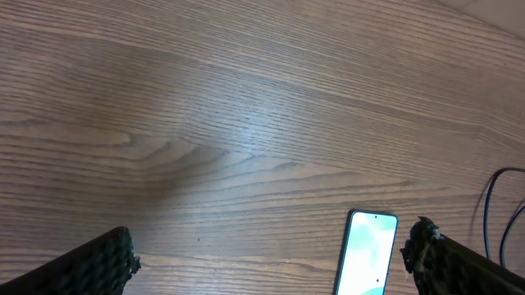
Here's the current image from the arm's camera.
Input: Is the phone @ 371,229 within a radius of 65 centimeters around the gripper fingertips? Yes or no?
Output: Yes.
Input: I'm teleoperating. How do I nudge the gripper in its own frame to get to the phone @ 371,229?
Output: Right: 14.4 centimeters; down: 18.0 centimeters; forward: 20.0 centimeters.
